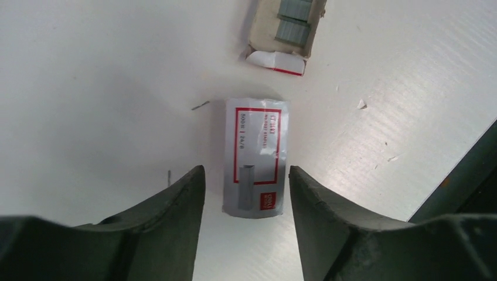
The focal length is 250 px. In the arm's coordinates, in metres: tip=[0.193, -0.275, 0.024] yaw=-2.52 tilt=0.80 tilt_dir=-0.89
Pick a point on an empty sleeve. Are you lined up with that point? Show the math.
Empty sleeve: at (255, 155)
Where the gripper would land if it went straight down: (247, 172)
Error right in the image ≈ 0.005 m
Error up in the image ≈ 0.011 m
Image right, in the arm's axes = (cos(yaw), sin(yaw)) = (cos(-2.52), sin(-2.52)) = (-0.813, -0.582)
Image up, in the arm's axes = (-sin(yaw), cos(yaw)) = (0.582, -0.813)
Move = error right * image right + error up * image up = 0.005 * (-0.813, -0.582) + 0.011 * (0.582, -0.813) = (0.002, -0.012) m
Target = tip + move = (0.193, -0.275) + (0.002, -0.012) = (0.195, -0.287) m
Length of the move = sqrt(0.002^2 + (-0.012)^2) = 0.012 m
Lined up (within 0.02 m)? 0.012 < 0.02, so yes
